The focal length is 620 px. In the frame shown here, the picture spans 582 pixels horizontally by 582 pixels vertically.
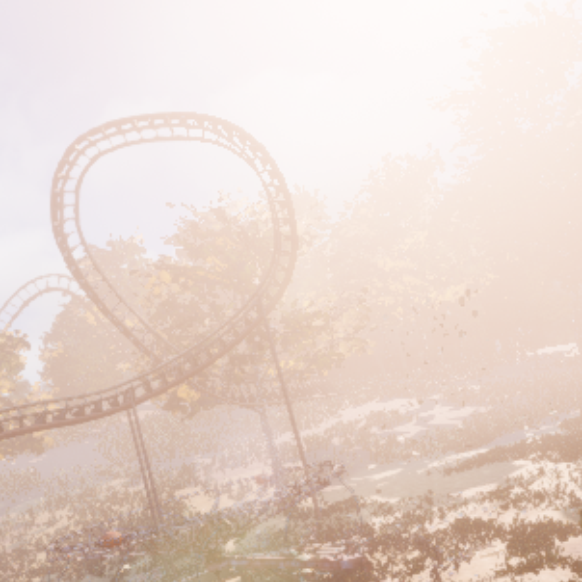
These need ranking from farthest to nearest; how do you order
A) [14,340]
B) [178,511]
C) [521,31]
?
1. [521,31]
2. [14,340]
3. [178,511]

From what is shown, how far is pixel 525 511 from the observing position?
22.7m

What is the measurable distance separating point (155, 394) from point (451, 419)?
109ft

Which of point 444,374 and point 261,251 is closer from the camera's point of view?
point 261,251

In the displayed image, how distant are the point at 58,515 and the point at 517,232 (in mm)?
55672

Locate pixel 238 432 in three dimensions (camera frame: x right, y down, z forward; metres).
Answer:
(-5.96, 16.04, 66.92)

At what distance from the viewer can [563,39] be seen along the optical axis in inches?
2870

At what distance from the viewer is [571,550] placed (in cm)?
1835

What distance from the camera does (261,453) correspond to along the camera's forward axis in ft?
173

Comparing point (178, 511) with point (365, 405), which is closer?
point (178, 511)

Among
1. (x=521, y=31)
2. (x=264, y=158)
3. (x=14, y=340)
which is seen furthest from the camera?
(x=521, y=31)

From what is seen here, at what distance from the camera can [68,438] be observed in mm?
73367

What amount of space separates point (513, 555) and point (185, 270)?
28.4m

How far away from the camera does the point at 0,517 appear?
160 feet

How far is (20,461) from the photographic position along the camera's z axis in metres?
67.3

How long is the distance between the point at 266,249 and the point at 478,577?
1141 inches

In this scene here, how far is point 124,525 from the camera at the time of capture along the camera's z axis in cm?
4054

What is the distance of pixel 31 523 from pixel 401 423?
3281cm

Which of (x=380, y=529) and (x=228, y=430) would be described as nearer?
(x=380, y=529)

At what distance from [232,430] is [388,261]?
1016 inches

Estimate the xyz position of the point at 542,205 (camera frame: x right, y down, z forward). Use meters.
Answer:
(25.22, -8.14, 64.27)

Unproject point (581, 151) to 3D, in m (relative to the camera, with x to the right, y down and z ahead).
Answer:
(30.15, -14.02, 67.38)

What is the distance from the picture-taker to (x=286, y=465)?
4890 cm
